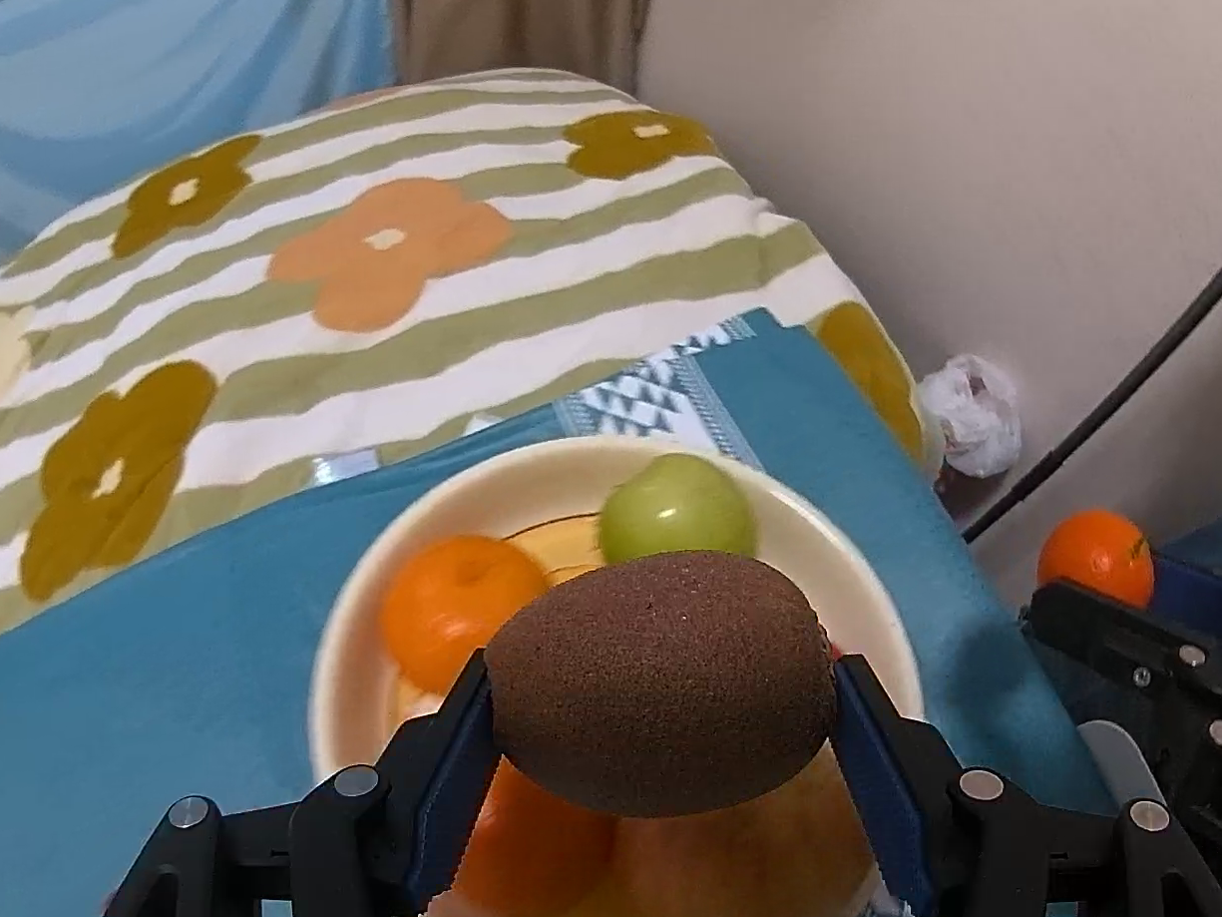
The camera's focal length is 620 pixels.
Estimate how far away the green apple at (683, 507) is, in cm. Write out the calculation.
Actual size ≈ 4.9 cm
Opposite edges: (600, 512), (750, 503)
Size in pixels = √((750 - 600)² + (512 - 503)²) = 150 px
Depth = focal length × actual size / size in pixels = 620 × 4.9 / 150 = 20.3 cm
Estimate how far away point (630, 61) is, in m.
1.03
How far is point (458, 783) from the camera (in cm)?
8.2
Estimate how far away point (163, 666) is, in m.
0.18
